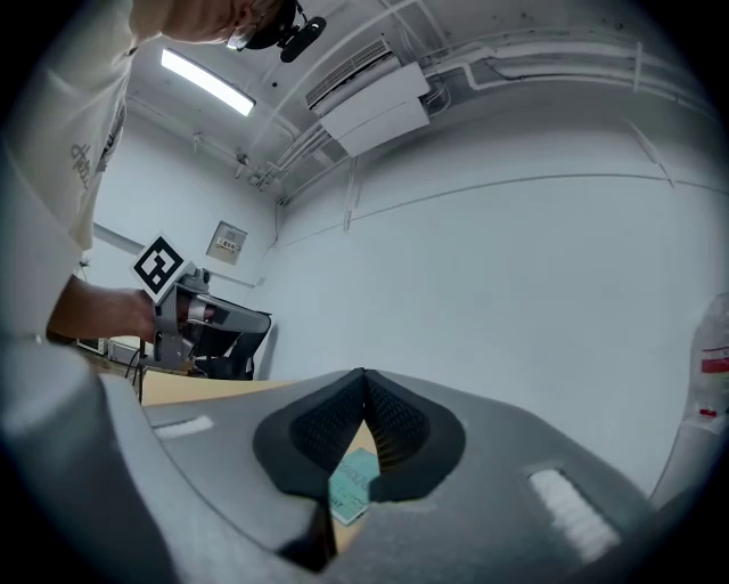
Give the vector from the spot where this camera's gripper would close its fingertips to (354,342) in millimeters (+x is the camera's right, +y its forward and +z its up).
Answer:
(-58, 951, -298)

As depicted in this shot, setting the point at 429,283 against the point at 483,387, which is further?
the point at 429,283

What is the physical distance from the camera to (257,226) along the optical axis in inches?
93.62

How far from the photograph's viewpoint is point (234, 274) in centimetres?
214.3

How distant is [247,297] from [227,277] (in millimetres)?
414

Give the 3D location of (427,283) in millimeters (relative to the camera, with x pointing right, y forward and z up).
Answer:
(333, 891, 19)

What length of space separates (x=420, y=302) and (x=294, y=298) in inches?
50.12

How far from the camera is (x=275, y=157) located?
1.92m

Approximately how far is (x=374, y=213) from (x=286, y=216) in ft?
6.39

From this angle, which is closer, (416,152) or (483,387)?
(483,387)

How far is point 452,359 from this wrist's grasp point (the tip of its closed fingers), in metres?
0.77

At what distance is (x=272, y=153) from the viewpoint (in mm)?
1838

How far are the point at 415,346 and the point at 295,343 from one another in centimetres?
108.7

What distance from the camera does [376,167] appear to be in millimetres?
1543

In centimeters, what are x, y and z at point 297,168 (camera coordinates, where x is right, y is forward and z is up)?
(-93.3, 203.4, 164.7)

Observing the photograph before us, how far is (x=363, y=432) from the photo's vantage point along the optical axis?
0.60 m

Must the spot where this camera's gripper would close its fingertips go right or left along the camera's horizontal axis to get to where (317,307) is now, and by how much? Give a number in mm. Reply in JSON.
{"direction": "left", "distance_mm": 389}

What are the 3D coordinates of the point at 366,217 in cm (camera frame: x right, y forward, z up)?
(0.8, 137.0, 57.6)

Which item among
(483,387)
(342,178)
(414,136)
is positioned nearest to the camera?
(483,387)

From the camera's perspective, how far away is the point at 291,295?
5.631 feet

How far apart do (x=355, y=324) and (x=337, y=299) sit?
273 mm

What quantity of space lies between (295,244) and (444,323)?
6.204 ft

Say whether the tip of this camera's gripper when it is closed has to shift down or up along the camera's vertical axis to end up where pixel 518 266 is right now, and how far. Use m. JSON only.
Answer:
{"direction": "up", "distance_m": 0.147}

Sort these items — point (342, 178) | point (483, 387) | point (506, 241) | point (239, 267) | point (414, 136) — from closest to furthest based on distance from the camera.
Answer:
point (483, 387) → point (506, 241) → point (414, 136) → point (342, 178) → point (239, 267)

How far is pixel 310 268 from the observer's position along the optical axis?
1.64 metres

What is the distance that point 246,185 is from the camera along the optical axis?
2.16 meters

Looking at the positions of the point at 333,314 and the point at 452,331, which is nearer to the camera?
the point at 452,331
